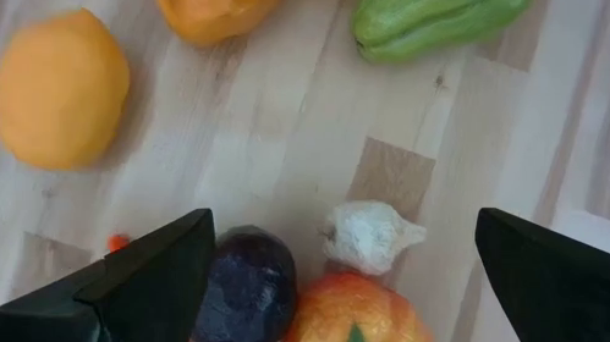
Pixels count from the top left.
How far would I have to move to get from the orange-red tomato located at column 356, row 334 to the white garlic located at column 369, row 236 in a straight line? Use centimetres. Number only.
4.7
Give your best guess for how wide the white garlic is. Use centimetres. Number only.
4.8
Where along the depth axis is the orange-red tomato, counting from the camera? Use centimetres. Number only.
18.1
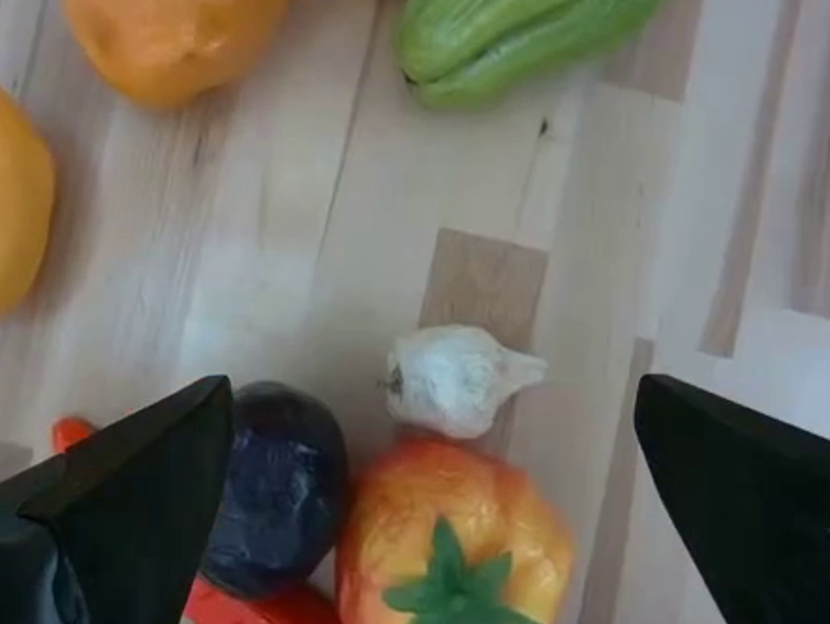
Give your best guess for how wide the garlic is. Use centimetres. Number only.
4.7
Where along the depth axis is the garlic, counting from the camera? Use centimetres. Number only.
20.2
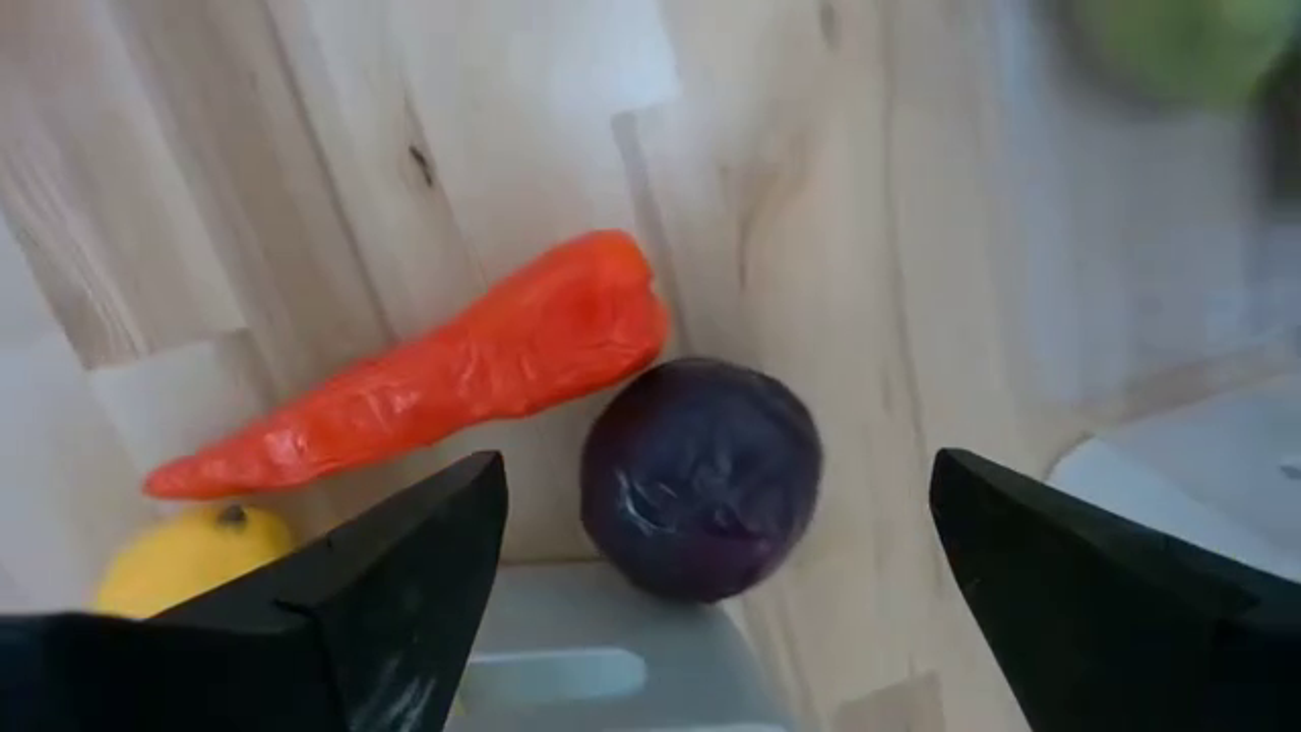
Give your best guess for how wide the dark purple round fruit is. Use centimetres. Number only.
5.8
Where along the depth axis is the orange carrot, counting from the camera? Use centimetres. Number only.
15.8
